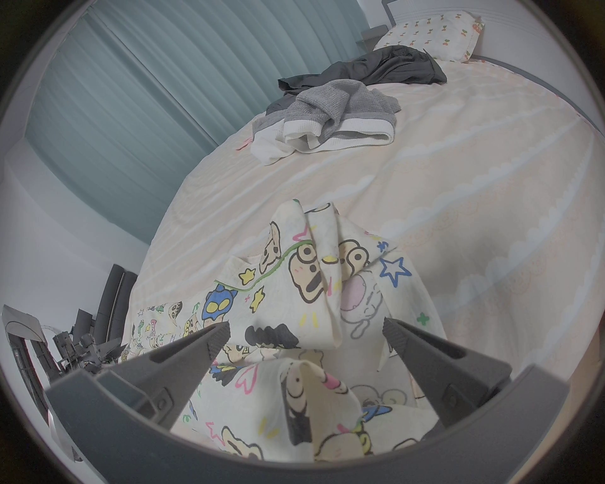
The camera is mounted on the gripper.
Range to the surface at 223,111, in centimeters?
100.9cm

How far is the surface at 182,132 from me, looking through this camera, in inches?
40.4in

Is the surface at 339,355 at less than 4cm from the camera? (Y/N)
N

